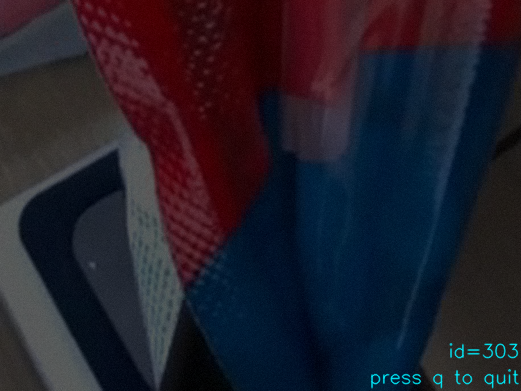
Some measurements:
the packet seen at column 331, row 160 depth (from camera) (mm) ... 64
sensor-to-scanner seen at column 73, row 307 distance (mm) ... 204
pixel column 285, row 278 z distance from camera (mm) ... 69
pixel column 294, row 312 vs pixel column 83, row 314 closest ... pixel column 294, row 312
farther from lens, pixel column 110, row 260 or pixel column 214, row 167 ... pixel column 110, row 260
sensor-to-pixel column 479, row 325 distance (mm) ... 281
